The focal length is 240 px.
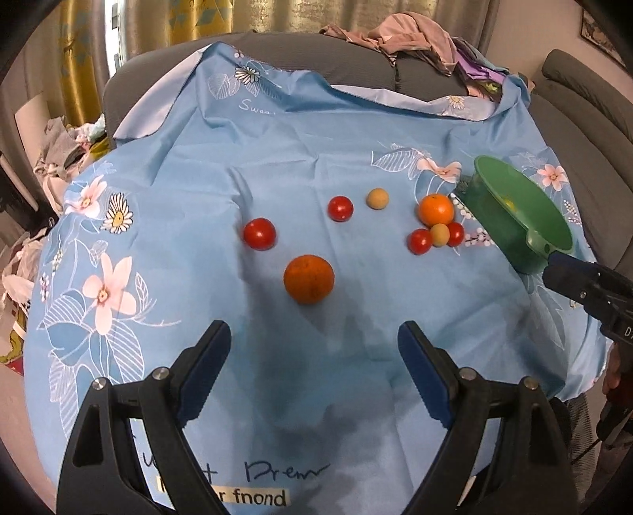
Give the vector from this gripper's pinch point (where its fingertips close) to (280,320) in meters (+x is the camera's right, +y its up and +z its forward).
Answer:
(-0.030, -0.016, 0.063)

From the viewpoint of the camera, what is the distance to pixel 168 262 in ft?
0.685

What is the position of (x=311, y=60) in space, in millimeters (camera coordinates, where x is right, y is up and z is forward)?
(-13, 463, 428)

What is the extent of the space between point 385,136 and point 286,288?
0.394 m

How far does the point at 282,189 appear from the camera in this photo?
0.290 metres

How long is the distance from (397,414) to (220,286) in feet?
0.555

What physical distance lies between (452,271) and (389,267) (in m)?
0.079

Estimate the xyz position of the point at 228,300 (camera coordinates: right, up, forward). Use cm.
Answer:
(-7.2, -3.3, 18.4)

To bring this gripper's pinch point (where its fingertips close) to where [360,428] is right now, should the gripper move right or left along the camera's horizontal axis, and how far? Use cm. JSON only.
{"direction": "right", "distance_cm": 2.7}

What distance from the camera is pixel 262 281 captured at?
0.214 metres

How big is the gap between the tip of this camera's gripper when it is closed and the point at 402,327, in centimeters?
4.7

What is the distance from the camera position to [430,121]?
0.534 m

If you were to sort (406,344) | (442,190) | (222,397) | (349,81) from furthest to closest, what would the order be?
(349,81) → (442,190) → (222,397) → (406,344)

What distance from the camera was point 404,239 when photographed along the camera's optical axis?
26.8 cm

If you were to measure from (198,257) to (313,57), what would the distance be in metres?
0.528

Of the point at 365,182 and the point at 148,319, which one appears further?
the point at 365,182

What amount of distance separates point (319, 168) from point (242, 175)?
100 mm

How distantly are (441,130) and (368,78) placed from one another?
232mm

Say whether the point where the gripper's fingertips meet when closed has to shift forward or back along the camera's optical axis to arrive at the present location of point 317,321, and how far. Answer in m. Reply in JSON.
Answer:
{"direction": "forward", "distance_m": 0.068}

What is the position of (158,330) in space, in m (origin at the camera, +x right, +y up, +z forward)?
(-0.136, -0.062, 0.169)

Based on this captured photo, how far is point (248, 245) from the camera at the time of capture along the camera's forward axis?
0.225 meters

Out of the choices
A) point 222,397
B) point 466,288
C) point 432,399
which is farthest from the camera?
point 466,288

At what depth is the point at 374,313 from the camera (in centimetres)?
20.8

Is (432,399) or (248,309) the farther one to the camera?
(248,309)

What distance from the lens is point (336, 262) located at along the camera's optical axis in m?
0.238

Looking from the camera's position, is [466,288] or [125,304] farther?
[466,288]

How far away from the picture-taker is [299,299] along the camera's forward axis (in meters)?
0.191
